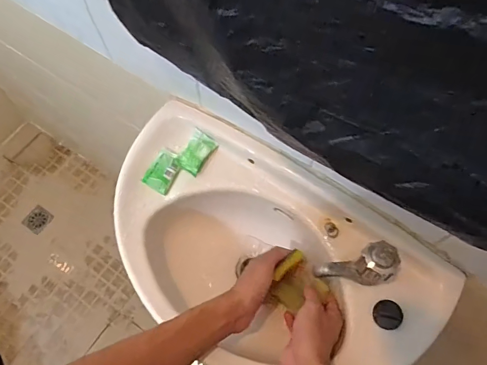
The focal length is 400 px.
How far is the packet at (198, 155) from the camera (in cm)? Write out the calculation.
Endpoints: (207, 134), (184, 170)
Real size: about 6.7 cm
Size in the image = sqrt((207 - 184)^2 + (170 - 134)^2) = 43 px
Distance from the camera = focal length * real size / size in the image = 400 * 6.7 / 43 = 62.3 cm
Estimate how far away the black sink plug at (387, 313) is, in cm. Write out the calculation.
Endpoints: (372, 314), (403, 315)
Real size: about 4.2 cm
Size in the image = sqrt((403 - 372)^2 + (315 - 314)^2) = 31 px
Distance from the camera = focal length * real size / size in the image = 400 * 4.2 / 31 = 54.2 cm
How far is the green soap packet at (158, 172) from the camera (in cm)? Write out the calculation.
Endpoints: (173, 151), (153, 189)
Real size: about 6.6 cm
Size in the image = sqrt((173 - 153)^2 + (189 - 151)^2) = 43 px
Distance from the camera = focal length * real size / size in the image = 400 * 6.6 / 43 = 61.4 cm
